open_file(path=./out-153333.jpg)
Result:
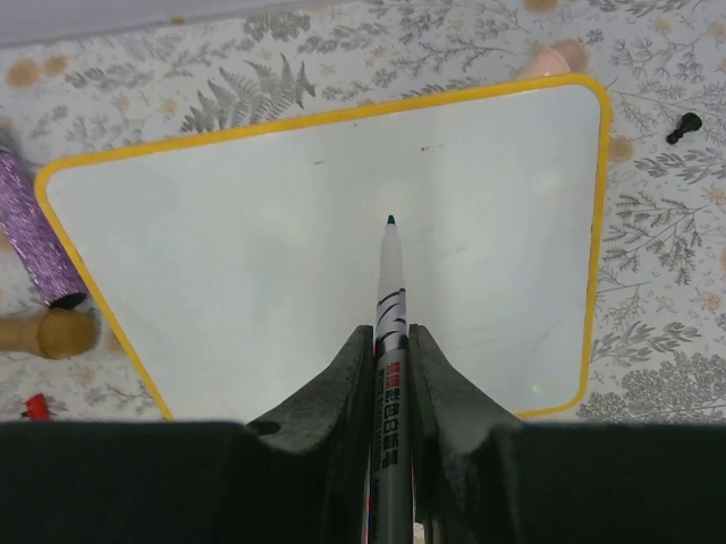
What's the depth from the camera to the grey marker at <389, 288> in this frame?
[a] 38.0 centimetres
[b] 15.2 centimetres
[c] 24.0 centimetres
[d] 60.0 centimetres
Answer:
b
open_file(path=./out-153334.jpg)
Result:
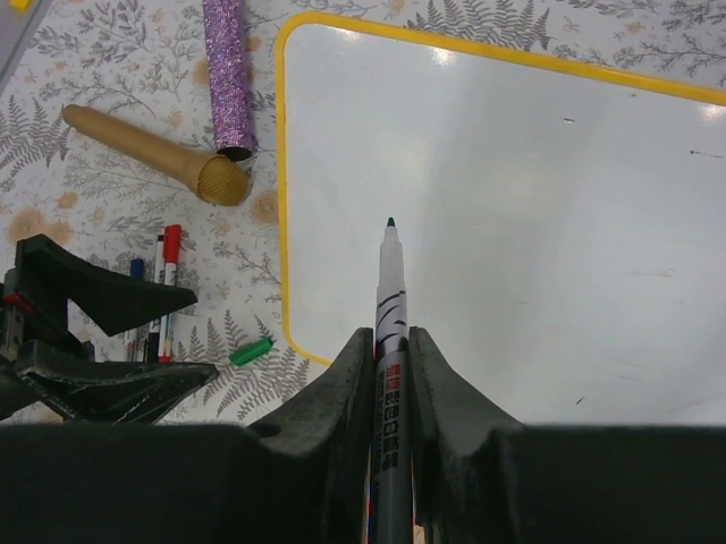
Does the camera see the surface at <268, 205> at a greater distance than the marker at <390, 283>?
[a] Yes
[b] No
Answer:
a
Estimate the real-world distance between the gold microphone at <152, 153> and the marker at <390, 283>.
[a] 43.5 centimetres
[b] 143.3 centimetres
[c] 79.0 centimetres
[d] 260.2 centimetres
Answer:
a
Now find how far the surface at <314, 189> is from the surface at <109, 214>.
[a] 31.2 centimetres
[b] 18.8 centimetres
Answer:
a
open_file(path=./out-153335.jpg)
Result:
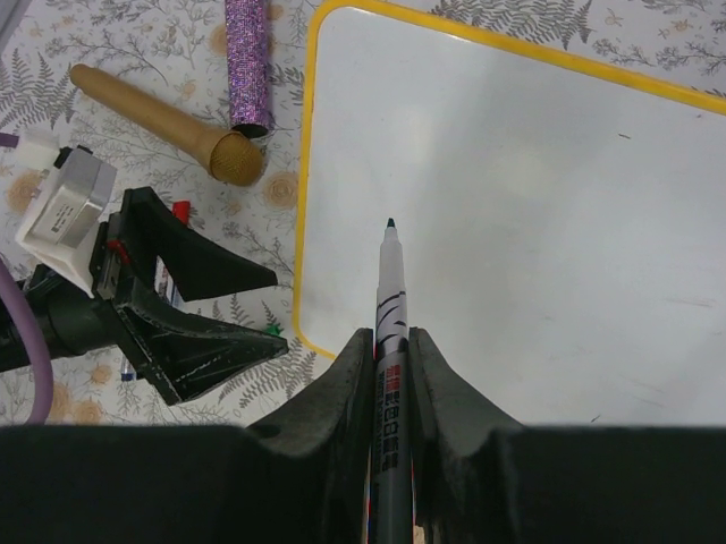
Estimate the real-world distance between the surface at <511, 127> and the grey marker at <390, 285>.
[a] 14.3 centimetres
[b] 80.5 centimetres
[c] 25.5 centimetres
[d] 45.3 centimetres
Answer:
a
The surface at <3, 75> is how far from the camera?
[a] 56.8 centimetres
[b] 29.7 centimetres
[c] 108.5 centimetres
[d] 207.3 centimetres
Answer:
a
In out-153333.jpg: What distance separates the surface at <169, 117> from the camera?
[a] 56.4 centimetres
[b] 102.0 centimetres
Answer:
a
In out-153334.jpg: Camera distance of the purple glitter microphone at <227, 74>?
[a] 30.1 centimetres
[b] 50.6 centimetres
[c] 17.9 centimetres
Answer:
b
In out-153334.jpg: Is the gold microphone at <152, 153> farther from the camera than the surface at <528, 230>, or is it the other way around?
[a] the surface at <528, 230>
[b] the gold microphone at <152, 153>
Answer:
b
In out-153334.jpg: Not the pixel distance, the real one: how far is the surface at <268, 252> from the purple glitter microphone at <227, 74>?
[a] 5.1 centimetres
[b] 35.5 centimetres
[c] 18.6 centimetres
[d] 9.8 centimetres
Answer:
c
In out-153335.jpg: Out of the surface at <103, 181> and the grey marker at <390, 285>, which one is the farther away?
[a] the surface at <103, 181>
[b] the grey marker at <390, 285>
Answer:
a
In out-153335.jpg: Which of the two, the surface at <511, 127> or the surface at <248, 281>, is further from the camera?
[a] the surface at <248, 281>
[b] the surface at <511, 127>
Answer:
a
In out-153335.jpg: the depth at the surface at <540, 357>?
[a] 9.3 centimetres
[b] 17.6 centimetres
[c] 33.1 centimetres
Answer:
c
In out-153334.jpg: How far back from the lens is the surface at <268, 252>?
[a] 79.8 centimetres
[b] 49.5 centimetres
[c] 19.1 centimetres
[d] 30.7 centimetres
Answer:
b
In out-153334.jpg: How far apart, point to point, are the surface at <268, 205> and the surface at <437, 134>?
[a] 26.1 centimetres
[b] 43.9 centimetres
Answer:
a
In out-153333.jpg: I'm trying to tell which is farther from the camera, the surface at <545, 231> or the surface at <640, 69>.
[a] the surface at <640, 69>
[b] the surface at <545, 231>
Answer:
a
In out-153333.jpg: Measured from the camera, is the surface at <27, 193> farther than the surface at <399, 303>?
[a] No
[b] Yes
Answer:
b
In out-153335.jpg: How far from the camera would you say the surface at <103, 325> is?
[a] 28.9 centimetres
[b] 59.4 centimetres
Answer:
a
